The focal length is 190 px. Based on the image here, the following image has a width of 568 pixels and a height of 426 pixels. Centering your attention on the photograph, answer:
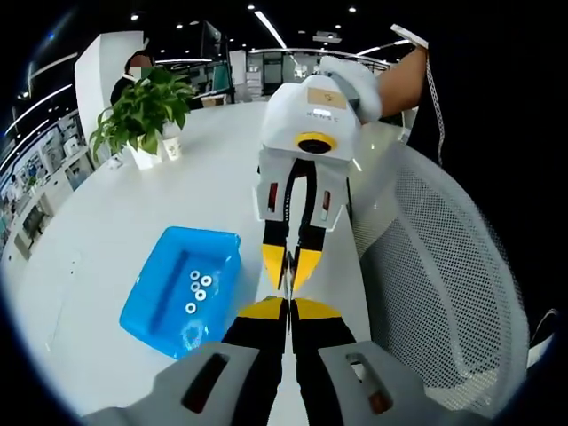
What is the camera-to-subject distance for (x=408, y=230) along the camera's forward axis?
23.7 centimetres

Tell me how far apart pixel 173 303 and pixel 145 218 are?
0.748ft

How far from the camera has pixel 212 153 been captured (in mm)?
556

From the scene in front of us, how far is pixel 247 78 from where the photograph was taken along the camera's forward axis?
15.352 ft

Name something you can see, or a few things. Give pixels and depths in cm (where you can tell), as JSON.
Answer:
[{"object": "tweezers", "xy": [288, 287]}, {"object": "container", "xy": [155, 294], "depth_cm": 19.3}, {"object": "mesh chair", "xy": [436, 266]}]

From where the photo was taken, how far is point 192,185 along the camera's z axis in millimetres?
414

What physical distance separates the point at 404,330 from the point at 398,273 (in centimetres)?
8.4

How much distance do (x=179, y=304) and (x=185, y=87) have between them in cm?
61.6

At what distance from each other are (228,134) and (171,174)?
0.33 m

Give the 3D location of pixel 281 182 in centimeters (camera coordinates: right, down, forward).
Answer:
(-0.5, -2.8, 16.4)

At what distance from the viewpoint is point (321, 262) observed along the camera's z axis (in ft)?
0.86

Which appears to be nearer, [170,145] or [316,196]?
[316,196]

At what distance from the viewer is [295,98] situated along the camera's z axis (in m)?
0.10

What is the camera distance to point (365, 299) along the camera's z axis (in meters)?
0.21

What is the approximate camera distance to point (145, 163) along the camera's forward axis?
0.50 m

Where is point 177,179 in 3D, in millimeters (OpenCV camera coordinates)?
(-292, -93, 435)

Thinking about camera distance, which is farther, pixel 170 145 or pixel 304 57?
pixel 304 57

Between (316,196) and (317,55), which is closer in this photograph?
(316,196)
